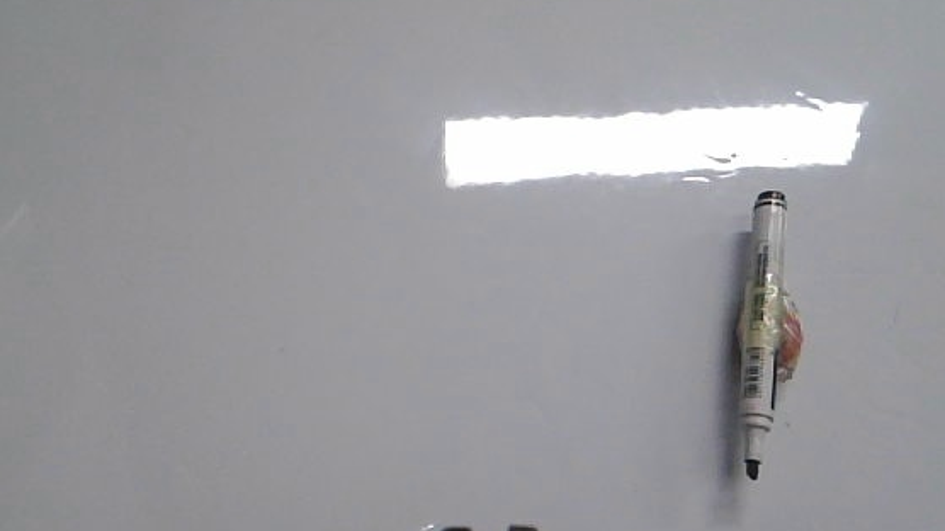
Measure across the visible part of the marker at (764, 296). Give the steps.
True span ≈ 13.3 cm
Opposite edges: (746, 473), (775, 190)
Span in the image = sqrt((775 - 746)^2 + (473 - 190)^2) = 284 px
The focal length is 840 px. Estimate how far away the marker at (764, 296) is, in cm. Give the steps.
Distance = focal length * true span / span in the image = 840 * 13.3 / 284 = 39.3 cm
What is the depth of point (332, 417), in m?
0.36
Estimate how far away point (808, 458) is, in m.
0.37
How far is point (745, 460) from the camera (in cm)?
35.0
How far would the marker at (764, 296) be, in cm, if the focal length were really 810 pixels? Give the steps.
Distance = focal length * true span / span in the image = 810 * 13.3 / 284 = 37.9 cm
